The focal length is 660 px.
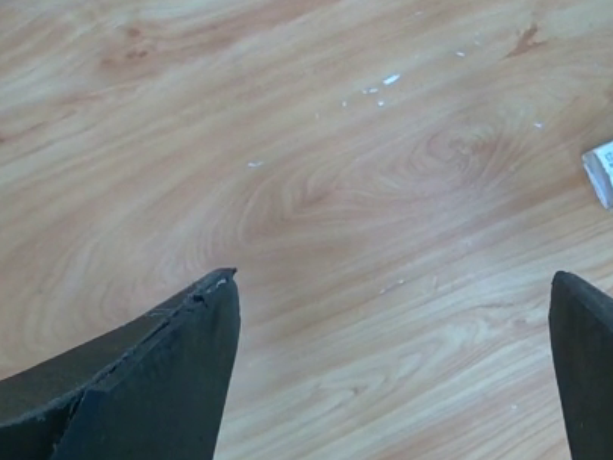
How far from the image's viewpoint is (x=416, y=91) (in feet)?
1.055

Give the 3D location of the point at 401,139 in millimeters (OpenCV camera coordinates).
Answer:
(48, -45, 320)

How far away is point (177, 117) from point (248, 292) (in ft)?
0.294

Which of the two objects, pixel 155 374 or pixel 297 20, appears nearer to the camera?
pixel 155 374

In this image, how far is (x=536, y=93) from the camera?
0.322 m

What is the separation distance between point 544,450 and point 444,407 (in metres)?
0.055

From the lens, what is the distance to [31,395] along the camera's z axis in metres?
0.083

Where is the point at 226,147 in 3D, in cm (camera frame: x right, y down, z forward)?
(-3.7, -4.0, 31.9)

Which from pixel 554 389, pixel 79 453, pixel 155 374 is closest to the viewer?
pixel 79 453

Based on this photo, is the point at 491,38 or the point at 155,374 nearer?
the point at 155,374

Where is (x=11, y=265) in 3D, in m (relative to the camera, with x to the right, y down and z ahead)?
(-0.131, 0.016, 0.315)

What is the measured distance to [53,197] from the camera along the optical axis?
12.48 inches

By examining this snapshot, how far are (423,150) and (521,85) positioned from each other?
6.3 centimetres

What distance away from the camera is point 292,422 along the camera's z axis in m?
0.312

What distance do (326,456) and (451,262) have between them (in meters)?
0.109

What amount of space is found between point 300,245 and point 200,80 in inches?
3.64

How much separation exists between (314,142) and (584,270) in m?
0.151

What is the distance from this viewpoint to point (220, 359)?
137 mm

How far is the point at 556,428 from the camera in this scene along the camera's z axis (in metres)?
0.313

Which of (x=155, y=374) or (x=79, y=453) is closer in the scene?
(x=79, y=453)

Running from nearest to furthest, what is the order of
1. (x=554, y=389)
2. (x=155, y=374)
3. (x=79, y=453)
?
(x=79, y=453) < (x=155, y=374) < (x=554, y=389)

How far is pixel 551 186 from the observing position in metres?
0.320

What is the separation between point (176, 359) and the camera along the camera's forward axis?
0.110 m
